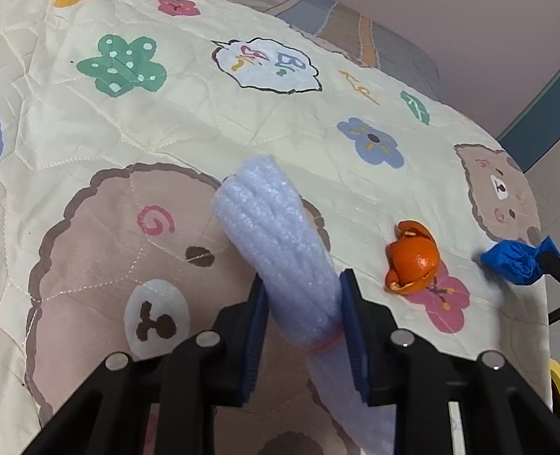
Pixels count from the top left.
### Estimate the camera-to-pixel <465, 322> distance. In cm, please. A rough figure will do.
23

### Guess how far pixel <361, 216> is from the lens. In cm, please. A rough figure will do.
26

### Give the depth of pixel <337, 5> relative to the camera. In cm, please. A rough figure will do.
110

